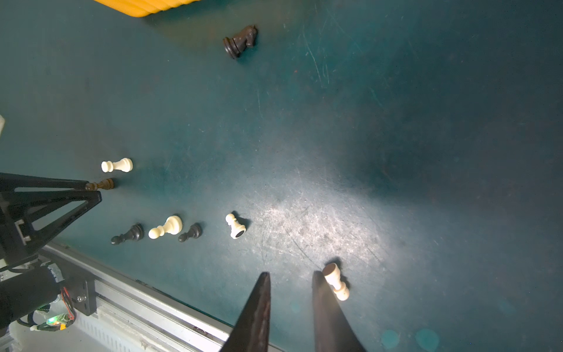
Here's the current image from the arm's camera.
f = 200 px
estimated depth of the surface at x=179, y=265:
25.8 centimetres
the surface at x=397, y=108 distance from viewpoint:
15.1 centimetres
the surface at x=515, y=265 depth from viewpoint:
13.6 centimetres
